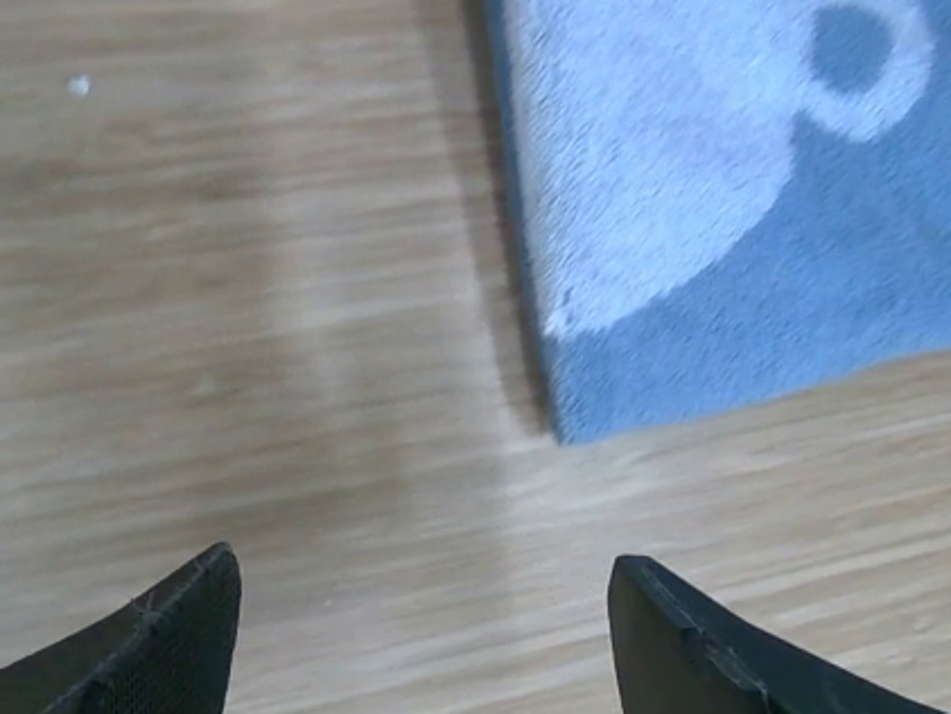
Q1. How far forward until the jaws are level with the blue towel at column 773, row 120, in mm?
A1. 93 mm

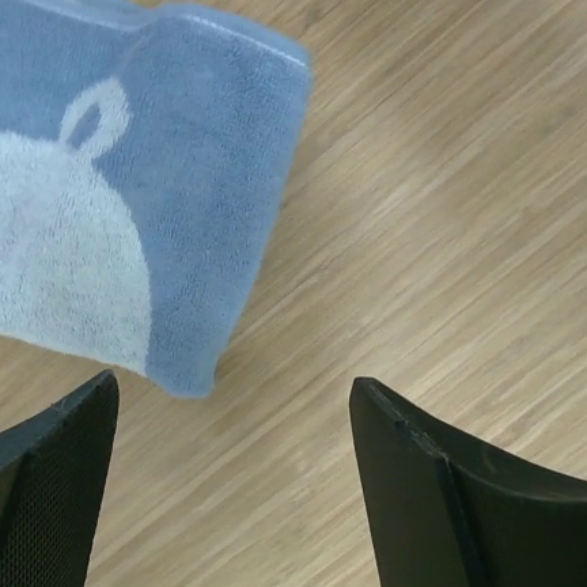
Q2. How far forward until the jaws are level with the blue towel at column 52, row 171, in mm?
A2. 88 mm

